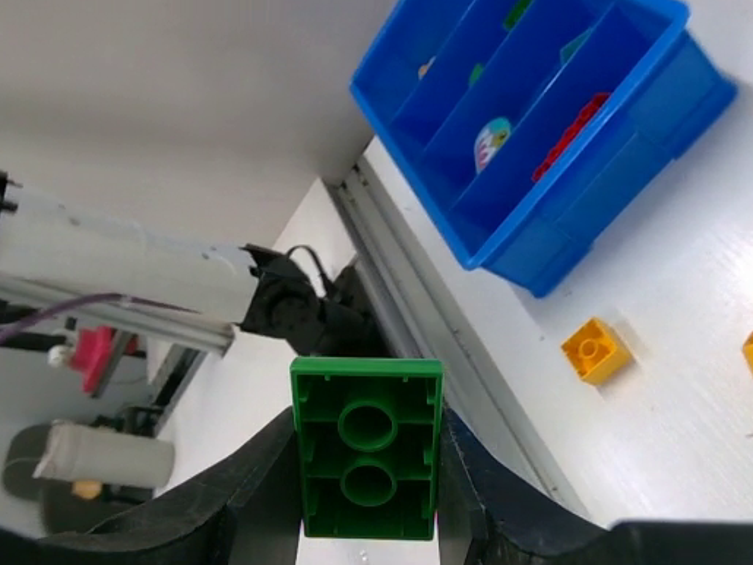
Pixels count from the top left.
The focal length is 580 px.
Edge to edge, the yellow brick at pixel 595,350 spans thirty-four millimetres.
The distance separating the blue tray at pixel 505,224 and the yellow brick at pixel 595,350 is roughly one hundred two millimetres.
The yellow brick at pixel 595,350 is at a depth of three hundred seventy-six millimetres.
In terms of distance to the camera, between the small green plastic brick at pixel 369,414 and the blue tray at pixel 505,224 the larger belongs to the blue tray.
